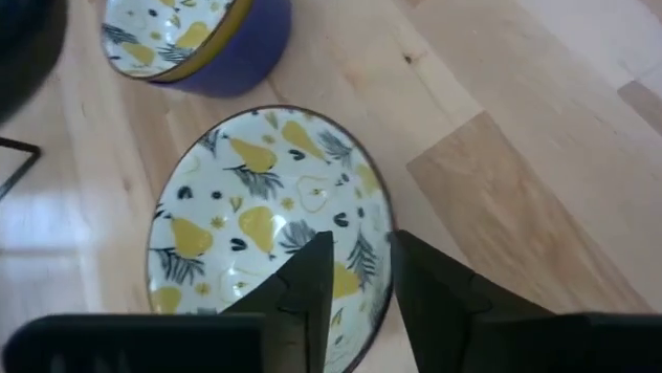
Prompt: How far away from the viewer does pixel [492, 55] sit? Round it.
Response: approx. 17 cm

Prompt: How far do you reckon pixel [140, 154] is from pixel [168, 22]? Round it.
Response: approx. 10 cm

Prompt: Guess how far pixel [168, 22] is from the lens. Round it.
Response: approx. 24 cm

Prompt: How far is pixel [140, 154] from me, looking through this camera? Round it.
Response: approx. 27 cm

